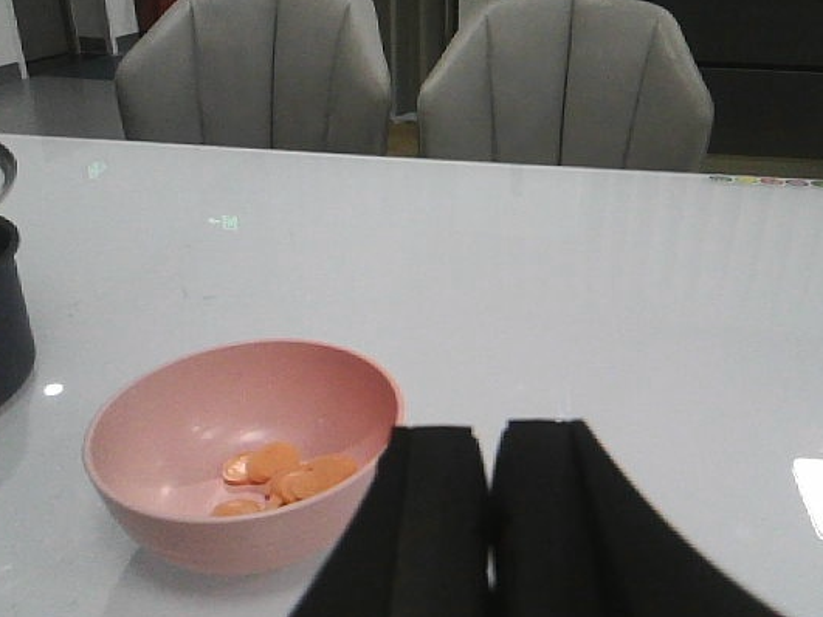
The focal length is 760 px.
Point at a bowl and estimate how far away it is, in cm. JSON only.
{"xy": [160, 441], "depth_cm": 36.4}
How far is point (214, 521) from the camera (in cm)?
28.1
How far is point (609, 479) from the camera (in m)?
0.099
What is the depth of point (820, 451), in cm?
42.3
